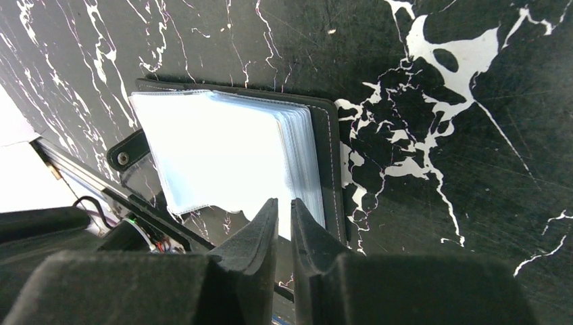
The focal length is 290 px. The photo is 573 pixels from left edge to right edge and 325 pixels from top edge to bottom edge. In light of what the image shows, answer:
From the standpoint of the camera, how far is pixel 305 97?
13.8cm

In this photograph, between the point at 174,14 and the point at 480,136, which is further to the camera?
the point at 174,14

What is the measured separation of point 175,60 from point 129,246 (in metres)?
0.32

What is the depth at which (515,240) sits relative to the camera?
0.12 metres

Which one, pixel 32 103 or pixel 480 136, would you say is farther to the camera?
pixel 32 103

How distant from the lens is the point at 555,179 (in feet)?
0.33

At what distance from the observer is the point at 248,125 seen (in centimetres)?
15.0

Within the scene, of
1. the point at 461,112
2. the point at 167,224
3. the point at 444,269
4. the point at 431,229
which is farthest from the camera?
the point at 167,224

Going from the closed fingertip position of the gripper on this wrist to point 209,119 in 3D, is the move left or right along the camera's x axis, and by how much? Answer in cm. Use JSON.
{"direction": "left", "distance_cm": 3.7}

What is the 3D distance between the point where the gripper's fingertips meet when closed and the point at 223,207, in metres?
0.08

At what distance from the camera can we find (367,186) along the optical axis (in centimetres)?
15.0

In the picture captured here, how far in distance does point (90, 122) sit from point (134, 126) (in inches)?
4.03

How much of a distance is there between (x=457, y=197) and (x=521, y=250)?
1.34 inches

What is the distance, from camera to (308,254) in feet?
0.26

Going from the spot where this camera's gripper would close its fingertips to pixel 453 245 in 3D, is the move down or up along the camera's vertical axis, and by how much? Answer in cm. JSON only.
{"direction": "down", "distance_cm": 2.1}

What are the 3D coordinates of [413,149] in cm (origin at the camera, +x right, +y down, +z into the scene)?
(5.3, -0.7, 12.4)

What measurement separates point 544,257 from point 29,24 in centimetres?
40.9

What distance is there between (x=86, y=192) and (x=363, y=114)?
0.60 metres

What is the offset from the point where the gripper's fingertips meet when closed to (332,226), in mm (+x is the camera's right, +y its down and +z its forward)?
(35, 19, 26)

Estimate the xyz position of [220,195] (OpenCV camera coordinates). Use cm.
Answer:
(-4.8, 2.1, 21.1)

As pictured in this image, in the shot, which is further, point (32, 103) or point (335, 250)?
point (32, 103)

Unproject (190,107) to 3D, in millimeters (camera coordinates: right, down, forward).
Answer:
(-59, -35, 178)

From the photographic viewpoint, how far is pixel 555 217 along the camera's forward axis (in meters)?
0.11

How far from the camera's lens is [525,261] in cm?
12.4

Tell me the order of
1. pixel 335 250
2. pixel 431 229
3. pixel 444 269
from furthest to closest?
pixel 431 229 → pixel 335 250 → pixel 444 269

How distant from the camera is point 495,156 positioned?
0.350ft

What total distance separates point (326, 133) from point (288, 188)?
0.04m
